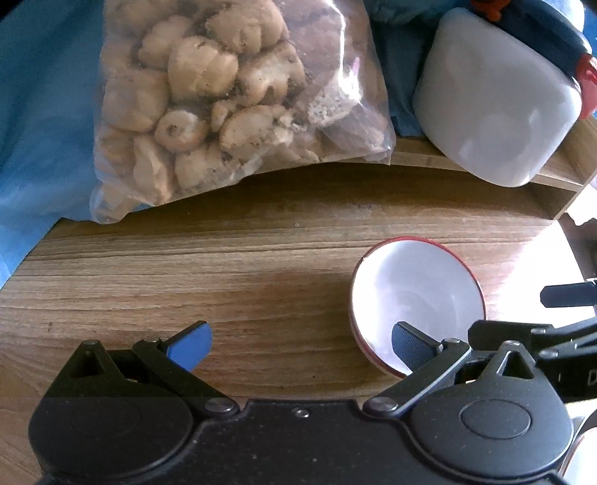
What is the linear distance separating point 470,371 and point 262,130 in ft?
0.389

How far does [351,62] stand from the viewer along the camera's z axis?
9.7cm

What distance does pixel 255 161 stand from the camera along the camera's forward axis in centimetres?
11.1

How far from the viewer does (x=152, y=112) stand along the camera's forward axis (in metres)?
0.090

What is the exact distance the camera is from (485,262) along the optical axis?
0.662 feet

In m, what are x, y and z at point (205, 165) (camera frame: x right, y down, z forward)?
(-0.039, -0.037, 0.105)

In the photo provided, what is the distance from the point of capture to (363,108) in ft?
0.350

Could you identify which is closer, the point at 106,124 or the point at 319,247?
the point at 106,124

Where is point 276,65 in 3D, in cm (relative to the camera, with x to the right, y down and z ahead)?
(-0.9, -7.2, 8.8)

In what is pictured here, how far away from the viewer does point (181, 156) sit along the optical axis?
101 millimetres

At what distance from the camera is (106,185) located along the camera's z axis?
11.0cm

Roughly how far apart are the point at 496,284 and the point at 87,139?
0.343 m

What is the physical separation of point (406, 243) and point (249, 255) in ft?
0.347

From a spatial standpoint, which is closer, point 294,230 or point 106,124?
point 106,124

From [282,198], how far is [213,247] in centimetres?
6.8

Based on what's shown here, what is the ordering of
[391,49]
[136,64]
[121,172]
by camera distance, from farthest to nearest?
[391,49] → [121,172] → [136,64]

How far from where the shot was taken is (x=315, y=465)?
0.042 m

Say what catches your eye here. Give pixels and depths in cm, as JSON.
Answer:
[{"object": "grained wooden desk", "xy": [224, 269], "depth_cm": 18.9}, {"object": "bowl", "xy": [414, 295], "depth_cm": 16.7}]
